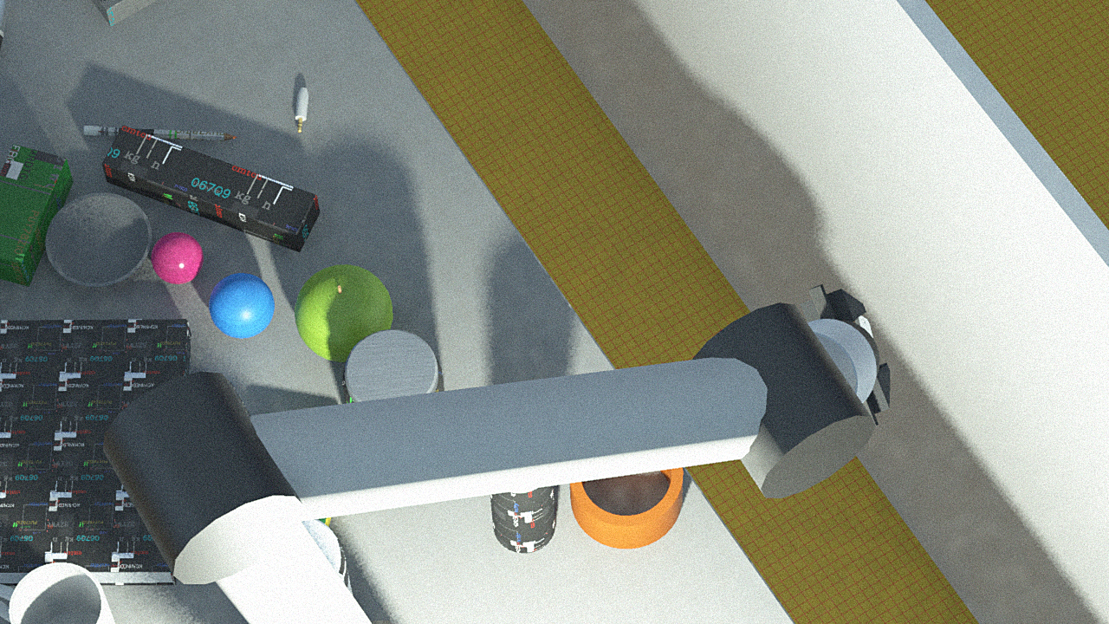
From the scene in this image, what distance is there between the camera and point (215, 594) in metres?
2.84

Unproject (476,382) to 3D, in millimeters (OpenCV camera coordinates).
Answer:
(-68, 61, 2926)

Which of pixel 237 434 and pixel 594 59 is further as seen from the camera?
pixel 594 59

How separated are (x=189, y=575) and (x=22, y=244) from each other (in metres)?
0.84

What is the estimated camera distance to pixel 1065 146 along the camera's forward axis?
12.256 ft

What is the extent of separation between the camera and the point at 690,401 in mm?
2313

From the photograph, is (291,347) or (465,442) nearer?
(465,442)

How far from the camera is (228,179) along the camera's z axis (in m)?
2.98

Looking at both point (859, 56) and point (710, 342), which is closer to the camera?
point (710, 342)

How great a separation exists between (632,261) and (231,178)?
793 millimetres

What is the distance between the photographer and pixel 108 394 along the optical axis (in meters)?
2.90

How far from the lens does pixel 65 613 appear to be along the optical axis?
9.294 ft

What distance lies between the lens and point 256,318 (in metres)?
2.91

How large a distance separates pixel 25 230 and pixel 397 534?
1.402 ft

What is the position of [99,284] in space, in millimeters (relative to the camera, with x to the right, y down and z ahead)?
(-396, -24, 2948)

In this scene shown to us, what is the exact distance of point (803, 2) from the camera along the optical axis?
301.9 cm

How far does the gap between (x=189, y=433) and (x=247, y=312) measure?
2.484 feet
